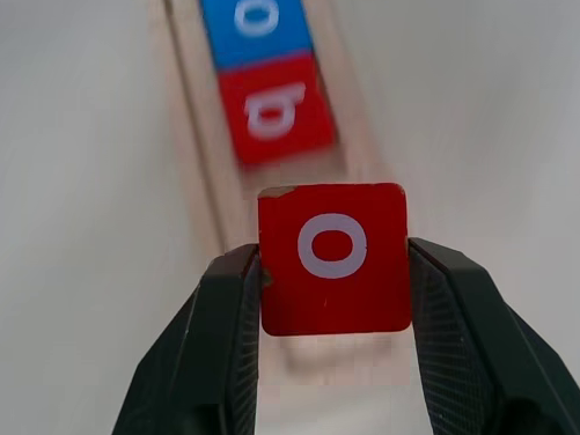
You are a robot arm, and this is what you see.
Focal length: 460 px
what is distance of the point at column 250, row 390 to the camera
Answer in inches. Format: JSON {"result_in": 2.9}
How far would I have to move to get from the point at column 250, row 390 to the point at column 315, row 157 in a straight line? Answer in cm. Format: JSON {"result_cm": 9.2}
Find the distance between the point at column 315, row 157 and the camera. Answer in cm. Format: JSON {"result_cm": 15.1}
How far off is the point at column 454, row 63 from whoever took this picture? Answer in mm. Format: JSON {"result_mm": 166}
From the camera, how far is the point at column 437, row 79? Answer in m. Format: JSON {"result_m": 0.164}
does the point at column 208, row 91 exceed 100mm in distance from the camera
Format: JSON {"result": true}
